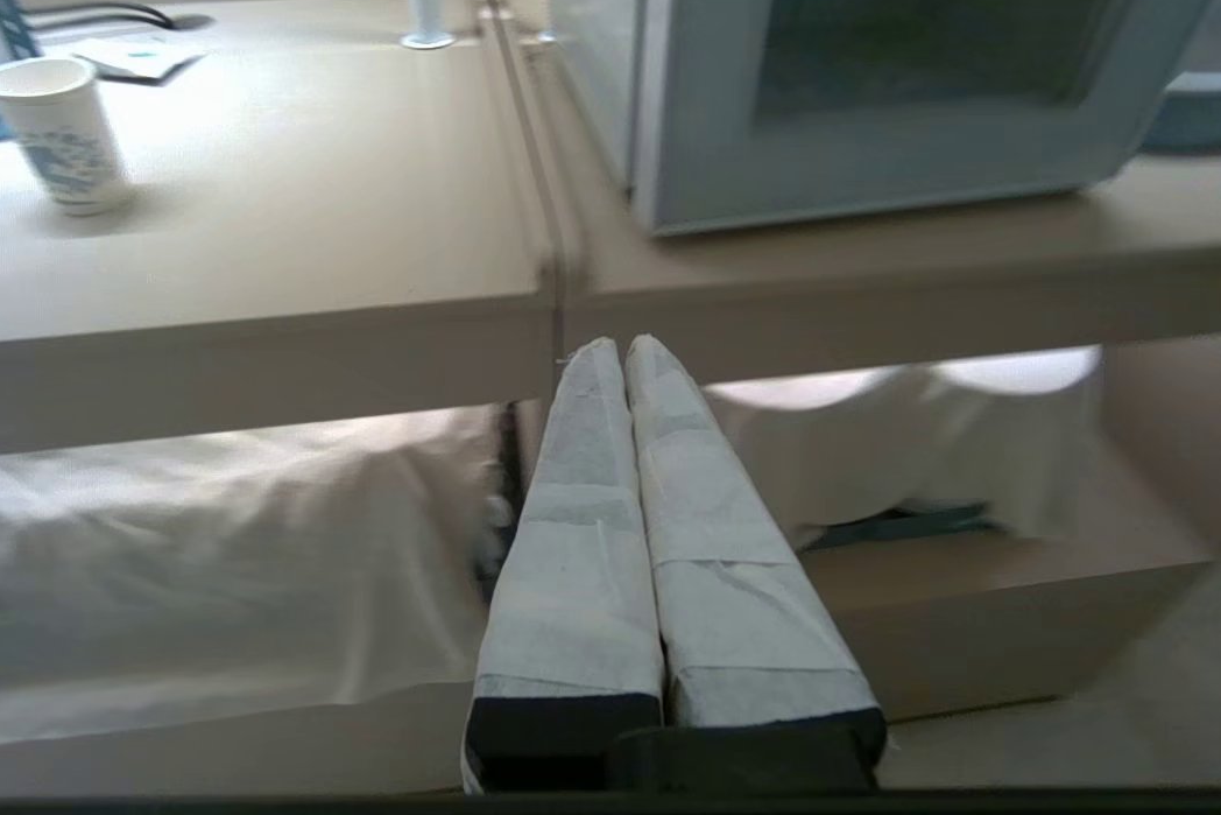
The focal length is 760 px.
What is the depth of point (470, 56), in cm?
80.7
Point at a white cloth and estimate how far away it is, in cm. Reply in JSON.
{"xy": [129, 585], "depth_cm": 78.9}
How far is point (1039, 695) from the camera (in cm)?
120.9
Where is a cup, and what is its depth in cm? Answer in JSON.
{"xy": [41, 90], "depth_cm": 51.5}
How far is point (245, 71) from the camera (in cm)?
78.2
